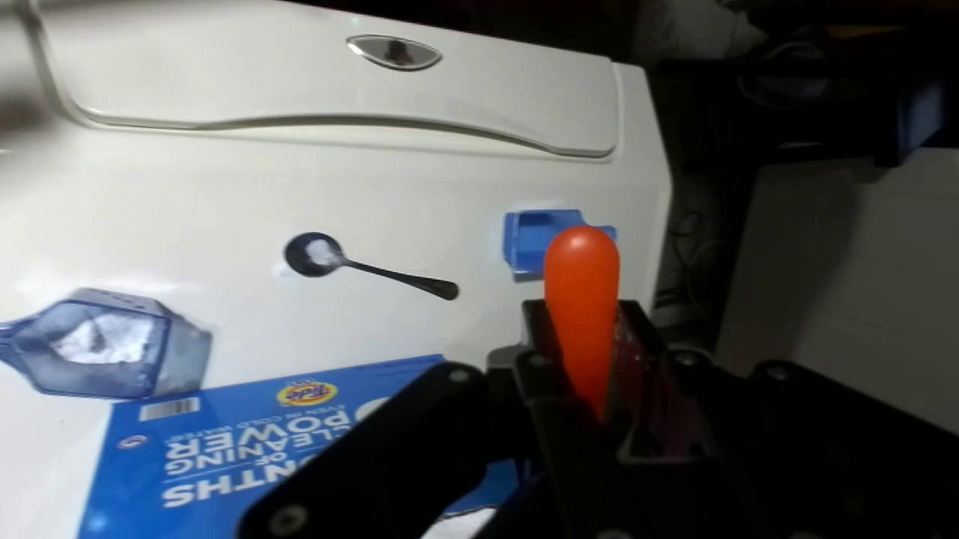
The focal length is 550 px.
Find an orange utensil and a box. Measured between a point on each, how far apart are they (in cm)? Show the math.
Orange utensil: pixel (581, 272), depth ≈ 15.1 cm
Box: pixel (204, 446), depth ≈ 39.1 cm
Offset across the image ≈ 25.7 cm
Depth offset = 39.1 − 15.1 = 24.0 cm
Straight-line distance = √(offset across the image² + depth offset²) = √(25.7² + 24.0²) = 35.2 cm
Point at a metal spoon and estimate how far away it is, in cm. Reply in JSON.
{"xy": [315, 251], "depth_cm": 48.7}
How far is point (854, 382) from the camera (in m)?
1.47
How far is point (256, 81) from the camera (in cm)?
46.6
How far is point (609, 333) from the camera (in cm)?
15.9
